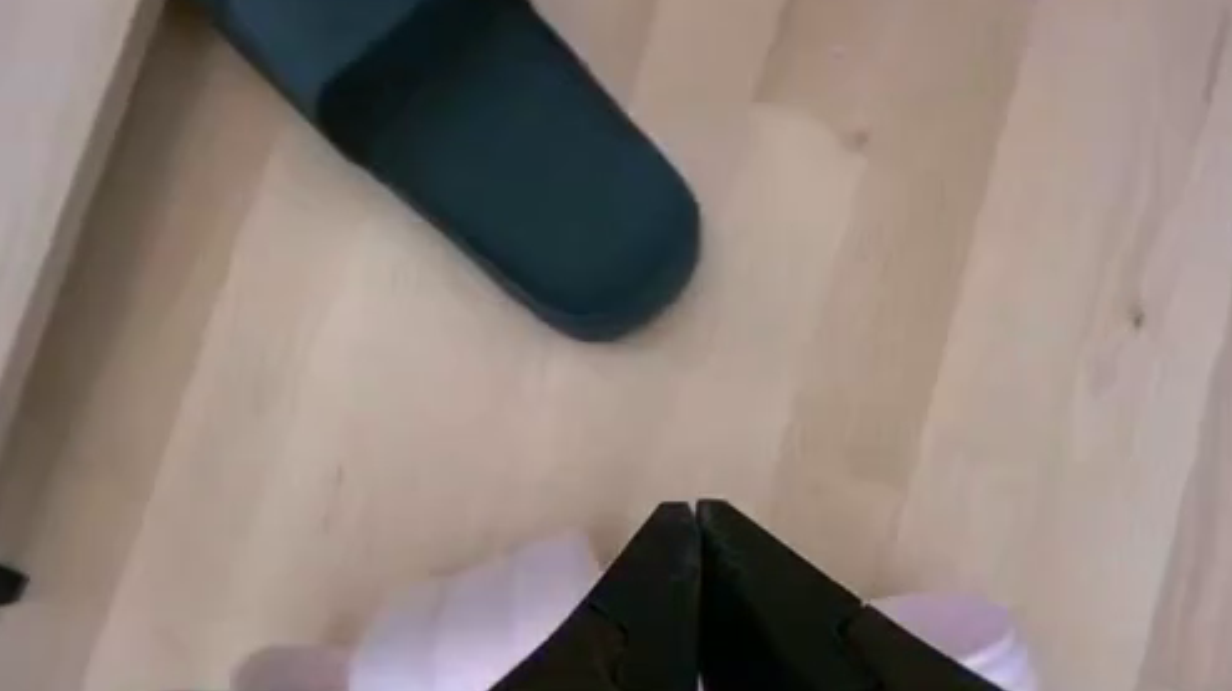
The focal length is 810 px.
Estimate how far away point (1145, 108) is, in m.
0.308
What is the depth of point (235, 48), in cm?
31.5
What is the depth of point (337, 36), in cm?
26.9
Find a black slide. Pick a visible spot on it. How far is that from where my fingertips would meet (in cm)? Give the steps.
Where the fingertips would meet: pixel (671, 541), depth ~ 11.0 cm
Black slide: pixel (392, 31), depth ~ 26.9 cm
Forward = object depth - fingertip depth = 26.9 - 11.0 = 15.9 cm
Right of the fingertips ~ -7.8 cm
Down from the fingertips ~ -14.3 cm
Straight-line distance = sqrt(forward**2 + right**2 + down**2) = sqrt(15.9**2 + (-7.8)**2 + (-14.3)**2) = 22.8 cm
